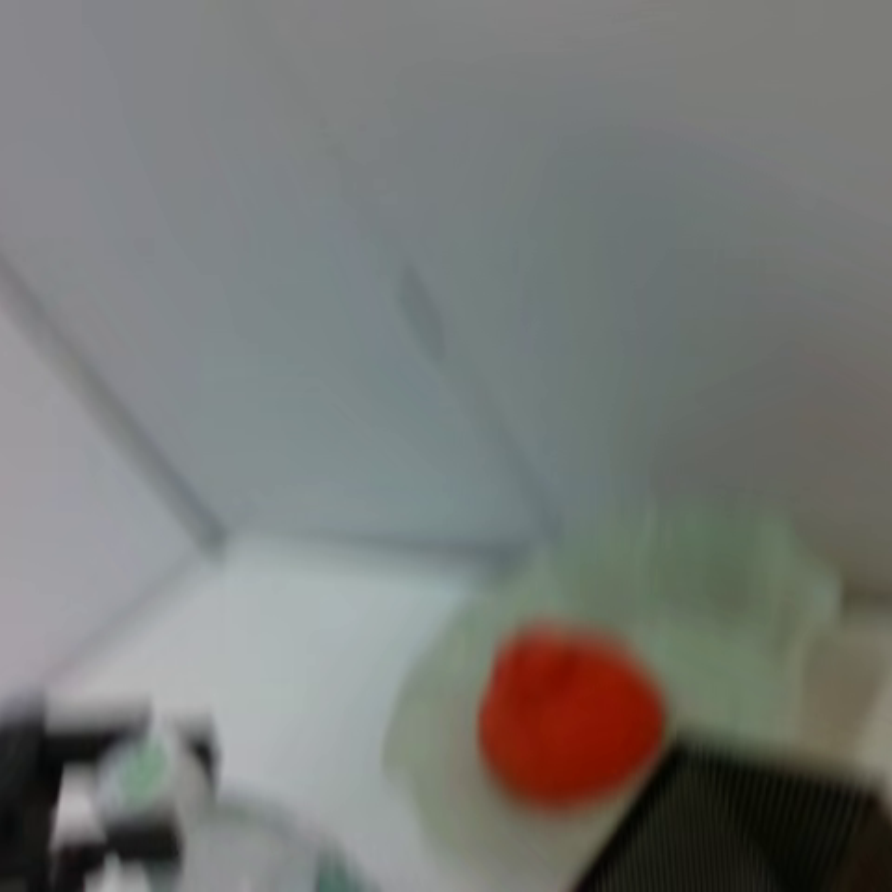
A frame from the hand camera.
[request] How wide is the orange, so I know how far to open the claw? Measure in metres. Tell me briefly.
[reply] 0.081 meters wide.
